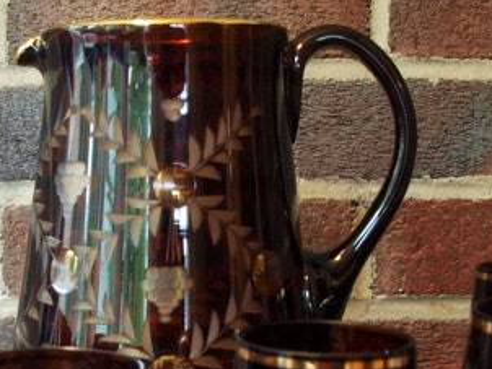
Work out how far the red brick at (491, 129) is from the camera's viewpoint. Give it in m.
0.896 meters
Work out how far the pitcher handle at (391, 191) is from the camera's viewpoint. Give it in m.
0.739 meters
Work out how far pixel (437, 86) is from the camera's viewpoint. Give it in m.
0.891 meters
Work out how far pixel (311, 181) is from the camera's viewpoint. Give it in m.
0.909 meters
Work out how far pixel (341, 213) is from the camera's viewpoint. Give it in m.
0.913 meters
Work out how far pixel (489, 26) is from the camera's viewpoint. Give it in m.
0.880 meters
